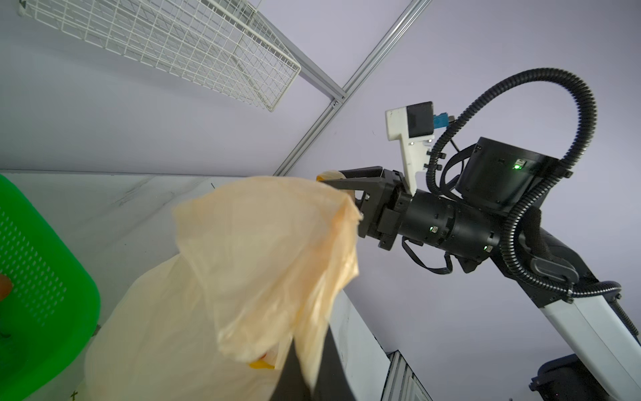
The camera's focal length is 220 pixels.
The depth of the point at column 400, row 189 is 23.6 cm.
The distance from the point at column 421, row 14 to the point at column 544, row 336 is 88.2 cm.
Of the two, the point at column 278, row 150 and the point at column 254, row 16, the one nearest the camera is the point at column 254, row 16.
